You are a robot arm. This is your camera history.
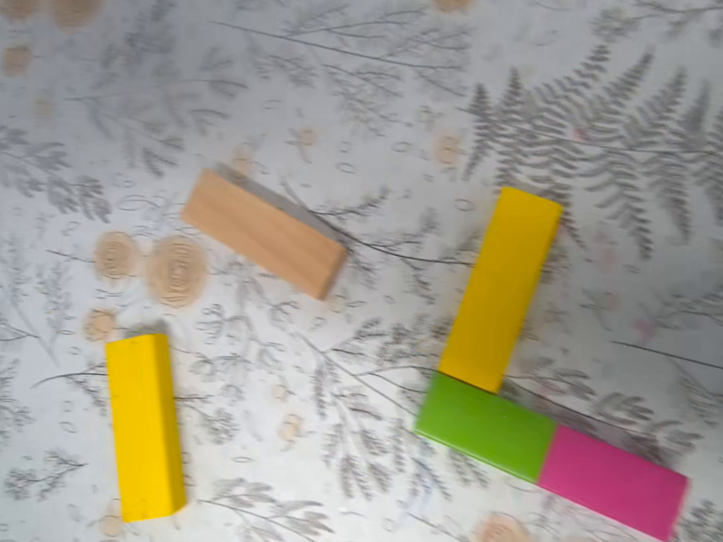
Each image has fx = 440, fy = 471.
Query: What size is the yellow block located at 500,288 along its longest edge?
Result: ~0.090 m
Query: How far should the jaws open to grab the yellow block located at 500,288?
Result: ~0.031 m
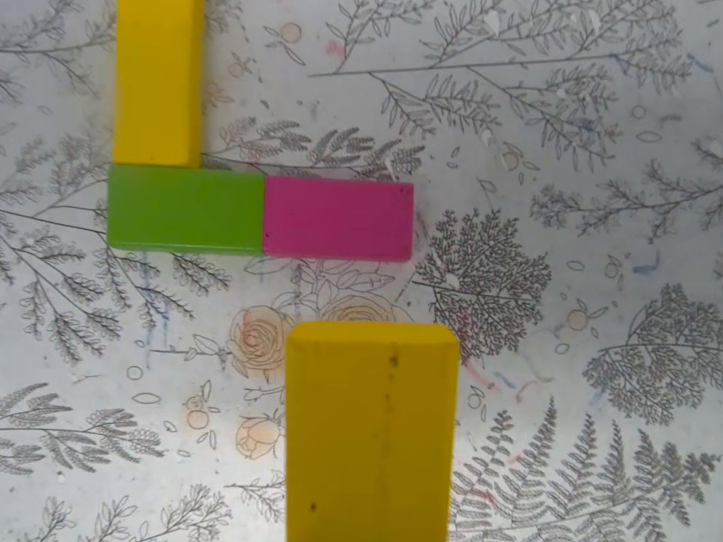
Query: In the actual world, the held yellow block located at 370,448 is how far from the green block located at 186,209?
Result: ~0.136 m
